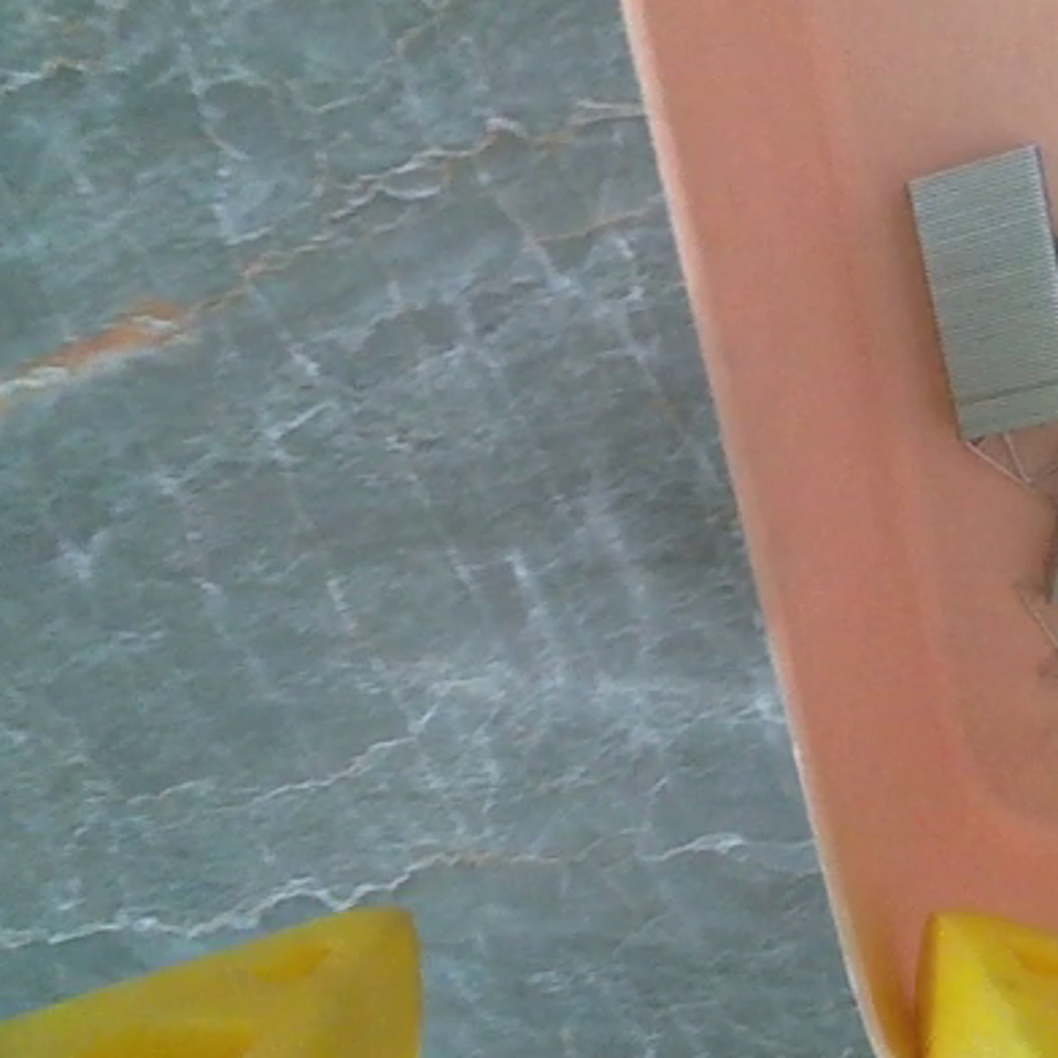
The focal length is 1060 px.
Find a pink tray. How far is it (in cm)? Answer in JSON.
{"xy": [827, 60], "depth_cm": 10.5}
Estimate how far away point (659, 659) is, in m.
0.133
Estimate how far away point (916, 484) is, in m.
0.117
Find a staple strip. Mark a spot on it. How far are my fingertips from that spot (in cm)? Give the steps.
Where the fingertips would meet: at (670, 960), depth ~ 9.3 cm
Staple strip: at (983, 214), depth ~ 10.5 cm
Ahead = object depth - fingertip depth = 10.5 - 9.3 = 1.2 cm
Right of the fingertips ~ 3.1 cm
Down from the fingertips ~ -7.0 cm
Distance = sqrt(ahead**2 + right**2 + down**2) = sqrt(1.2**2 + 3.1**2 + (-7.0)**2) = 7.7 cm
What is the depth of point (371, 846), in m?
0.153
